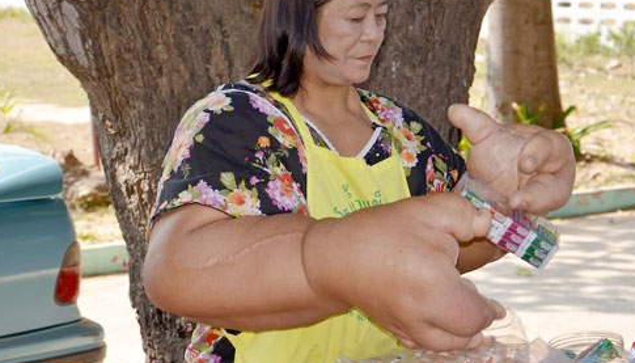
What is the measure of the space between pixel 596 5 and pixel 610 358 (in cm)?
1617

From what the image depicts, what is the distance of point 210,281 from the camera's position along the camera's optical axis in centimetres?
191

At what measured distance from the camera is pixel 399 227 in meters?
1.67

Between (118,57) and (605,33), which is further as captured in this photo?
(605,33)

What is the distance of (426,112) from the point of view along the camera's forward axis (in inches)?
151

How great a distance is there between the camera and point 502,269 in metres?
7.39

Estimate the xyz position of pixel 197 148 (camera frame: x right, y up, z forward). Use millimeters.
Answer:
(-227, 62, 2242)

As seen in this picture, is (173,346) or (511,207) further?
(173,346)

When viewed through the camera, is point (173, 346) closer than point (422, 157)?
No

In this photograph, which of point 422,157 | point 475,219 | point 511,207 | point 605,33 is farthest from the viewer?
point 605,33

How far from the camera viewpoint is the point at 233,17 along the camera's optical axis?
3696mm

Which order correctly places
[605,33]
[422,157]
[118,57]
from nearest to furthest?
[422,157], [118,57], [605,33]

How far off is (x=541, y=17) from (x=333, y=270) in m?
8.36

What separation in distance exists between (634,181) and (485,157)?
7423 mm

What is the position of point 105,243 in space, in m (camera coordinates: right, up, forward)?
(-1.42, -0.41, 7.96)

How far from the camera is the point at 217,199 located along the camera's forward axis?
7.03 ft

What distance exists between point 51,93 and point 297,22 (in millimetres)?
12172

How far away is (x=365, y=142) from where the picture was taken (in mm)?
2621

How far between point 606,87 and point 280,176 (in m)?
12.0

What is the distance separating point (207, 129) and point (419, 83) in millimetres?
1652

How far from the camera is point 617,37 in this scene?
51.6 feet

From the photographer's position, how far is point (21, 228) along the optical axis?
4400mm

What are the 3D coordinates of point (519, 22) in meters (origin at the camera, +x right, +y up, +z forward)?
(1.66, 1.31, 9.70)
